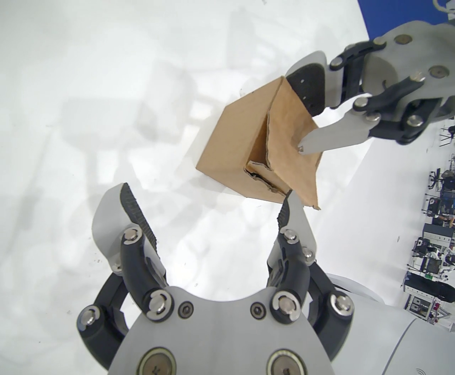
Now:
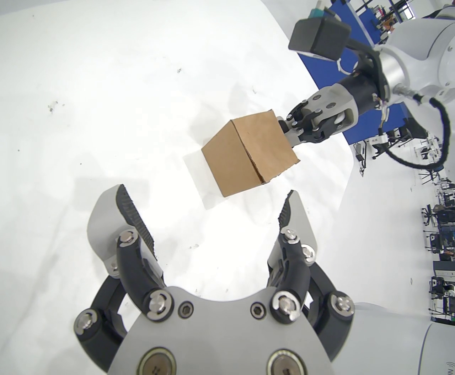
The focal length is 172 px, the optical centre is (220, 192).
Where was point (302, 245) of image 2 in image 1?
on the gripper
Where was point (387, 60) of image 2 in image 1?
out of view
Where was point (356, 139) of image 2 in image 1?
hidden
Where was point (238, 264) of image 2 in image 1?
[212, 257]
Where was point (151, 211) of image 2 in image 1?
[82, 204]
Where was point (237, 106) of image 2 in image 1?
[232, 25]
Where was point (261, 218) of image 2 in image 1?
[248, 201]
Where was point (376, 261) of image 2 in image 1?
[370, 218]
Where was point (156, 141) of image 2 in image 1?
[80, 92]
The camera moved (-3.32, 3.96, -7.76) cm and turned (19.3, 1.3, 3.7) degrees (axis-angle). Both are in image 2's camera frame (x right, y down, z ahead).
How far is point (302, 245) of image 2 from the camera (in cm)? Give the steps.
In image 1: it moves with the camera, so can't triangulate
Estimated depth ~ 8.5 cm
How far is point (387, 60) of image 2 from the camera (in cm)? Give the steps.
In image 1: out of view, so can't triangulate
Estimated depth ~ 18.4 cm
